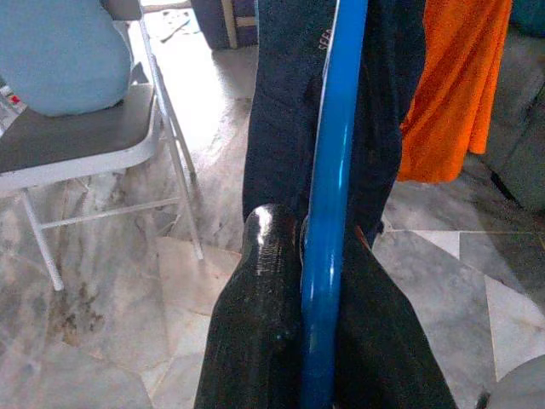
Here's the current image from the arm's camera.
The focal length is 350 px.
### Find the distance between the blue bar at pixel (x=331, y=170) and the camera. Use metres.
0.067 m

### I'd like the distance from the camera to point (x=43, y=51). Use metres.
0.772 m

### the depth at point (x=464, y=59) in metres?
0.705 m

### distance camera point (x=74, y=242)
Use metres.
1.064 m

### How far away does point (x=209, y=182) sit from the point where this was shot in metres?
1.206 m

